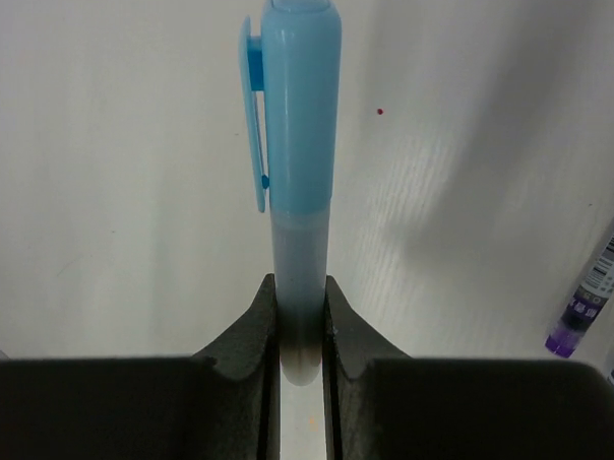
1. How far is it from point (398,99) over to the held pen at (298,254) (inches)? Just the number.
4
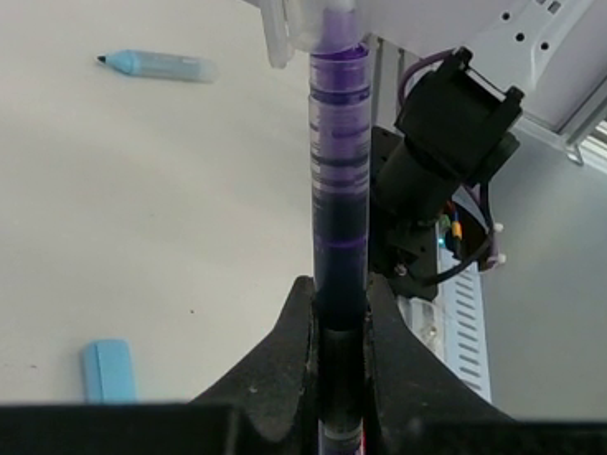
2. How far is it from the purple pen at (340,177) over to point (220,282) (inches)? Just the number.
13
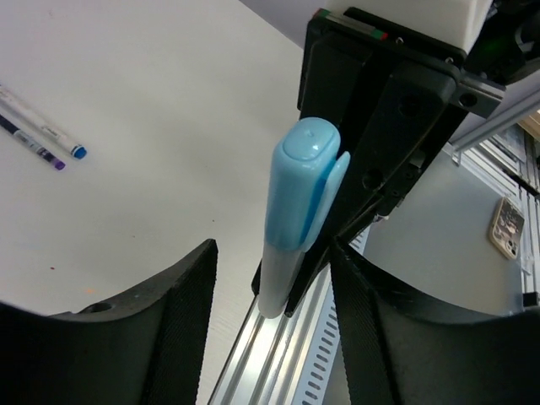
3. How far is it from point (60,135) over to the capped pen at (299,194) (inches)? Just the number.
15
